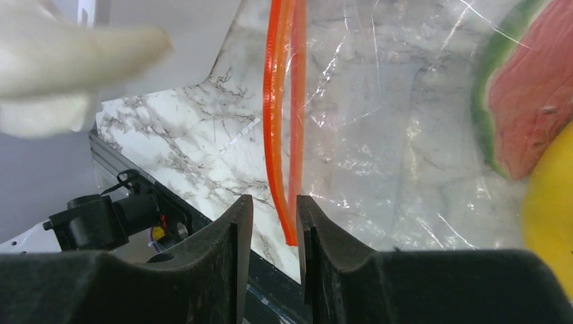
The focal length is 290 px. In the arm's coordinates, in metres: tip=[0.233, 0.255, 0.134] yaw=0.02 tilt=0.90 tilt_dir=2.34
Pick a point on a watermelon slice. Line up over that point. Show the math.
Watermelon slice: at (521, 96)
Where the gripper would land: (375, 156)
Offset right in the picture ~ 0.088 m
Offset up in the picture ~ 0.051 m
Picture right, in the arm's axes = (cos(yaw), sin(yaw)) = (cos(0.02), sin(0.02)) = (1.000, 0.020)
Picture up, in the arm's axes = (-sin(yaw), cos(yaw)) = (-0.020, 1.000)
Move = offset right * picture right + offset up * picture up = 0.088 * (1.000, 0.020) + 0.051 * (-0.020, 1.000) = (0.087, 0.053) m
New position = tip + move = (0.233, 0.255) + (0.087, 0.053) = (0.320, 0.308) m
Distance to move = sqrt(0.087**2 + 0.053**2) = 0.102 m
Lined up before moving (within 0.02 m)? 0.102 >= 0.02, so no
